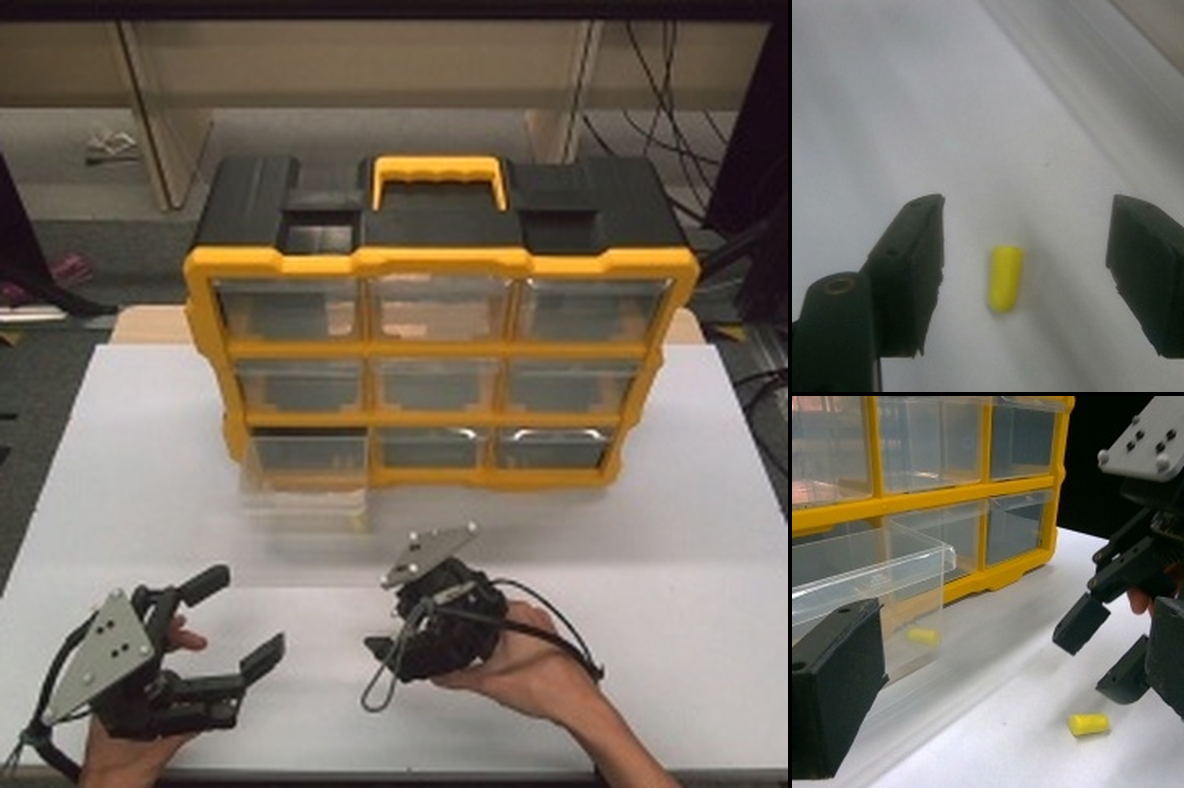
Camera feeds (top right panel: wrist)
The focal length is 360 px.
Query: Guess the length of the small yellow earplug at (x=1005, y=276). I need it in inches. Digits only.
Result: 1.0
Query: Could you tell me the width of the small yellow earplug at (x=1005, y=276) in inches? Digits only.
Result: 0.5
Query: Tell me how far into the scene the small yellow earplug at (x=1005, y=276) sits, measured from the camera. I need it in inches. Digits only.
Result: 5.2
